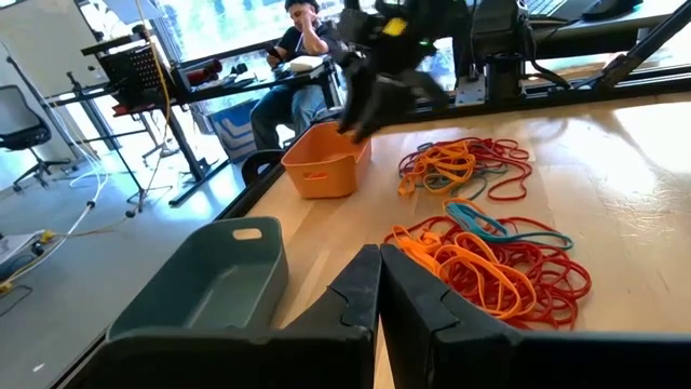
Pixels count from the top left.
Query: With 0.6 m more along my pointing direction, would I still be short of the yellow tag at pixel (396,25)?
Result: no
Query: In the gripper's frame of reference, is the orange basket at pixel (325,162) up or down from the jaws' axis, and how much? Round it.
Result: 0.05 m down
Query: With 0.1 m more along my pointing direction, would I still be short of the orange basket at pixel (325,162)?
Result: yes
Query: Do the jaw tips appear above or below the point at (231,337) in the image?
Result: above
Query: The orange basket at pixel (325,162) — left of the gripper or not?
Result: yes
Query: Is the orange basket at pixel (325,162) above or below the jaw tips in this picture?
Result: above
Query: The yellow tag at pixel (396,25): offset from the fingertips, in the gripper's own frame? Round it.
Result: 0.04 m right, 0.10 m up, 0.32 m forward
